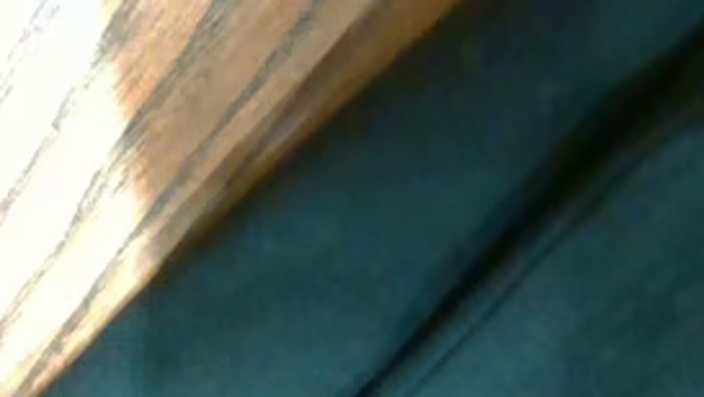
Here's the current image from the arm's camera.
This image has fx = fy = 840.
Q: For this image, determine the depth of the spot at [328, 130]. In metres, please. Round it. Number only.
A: 0.14
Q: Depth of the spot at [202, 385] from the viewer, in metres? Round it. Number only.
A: 0.17
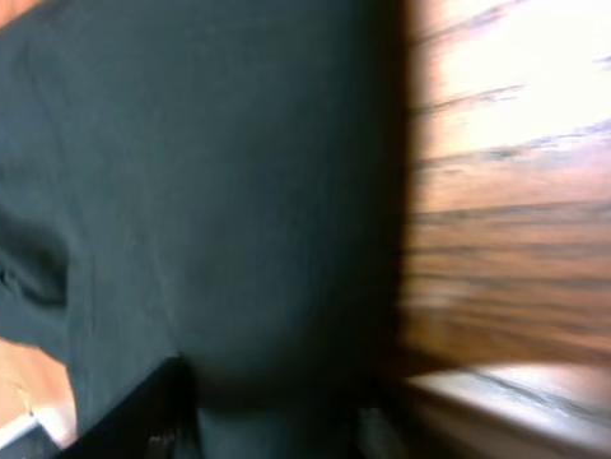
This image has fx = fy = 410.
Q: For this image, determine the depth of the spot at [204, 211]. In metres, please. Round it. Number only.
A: 0.09
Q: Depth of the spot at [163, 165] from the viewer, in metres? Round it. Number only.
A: 0.09
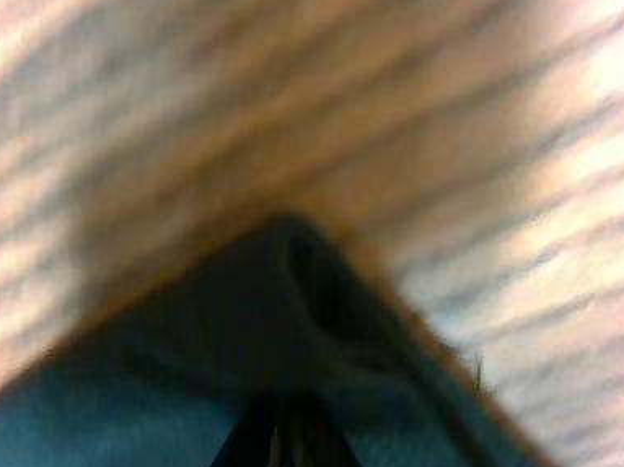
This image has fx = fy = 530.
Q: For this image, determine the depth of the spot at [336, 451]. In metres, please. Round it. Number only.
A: 0.07
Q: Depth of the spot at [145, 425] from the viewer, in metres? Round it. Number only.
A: 0.10
